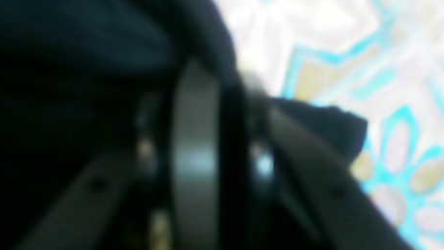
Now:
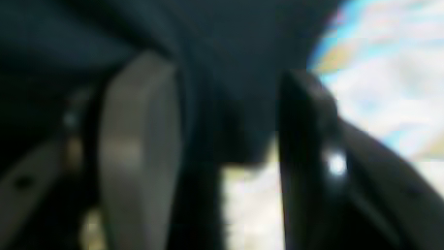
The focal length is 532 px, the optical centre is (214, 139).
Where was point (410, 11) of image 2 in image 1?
[418, 196]
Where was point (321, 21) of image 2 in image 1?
hidden
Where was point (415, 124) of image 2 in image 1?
out of view
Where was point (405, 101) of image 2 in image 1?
out of view
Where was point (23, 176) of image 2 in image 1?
on the gripper
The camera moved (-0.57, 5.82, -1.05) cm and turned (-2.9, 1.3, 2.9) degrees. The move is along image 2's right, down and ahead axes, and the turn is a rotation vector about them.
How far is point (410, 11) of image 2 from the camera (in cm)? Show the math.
Same point in image 1: (418, 196)
Lens distortion: small
Without the rotation = (418, 196) rotated by (2.9, -1.3, -2.9) degrees = (405, 159)
Parallax in y = 159 - 11 = 148 px
Pixels from centre = 159 - 139 = 20 px
Depth = (focal length × move down - pixels from centre × move ahead) / parallax = (532 × 5.82 - 20 × (-1.05)) / 148 = (3096.24 - (-21)) / 148 = 3117.24 / 148 = 21.1 cm
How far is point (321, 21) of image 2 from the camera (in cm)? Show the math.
Same point in image 1: hidden, so can't triangulate
Depth ≈ 19.4 cm
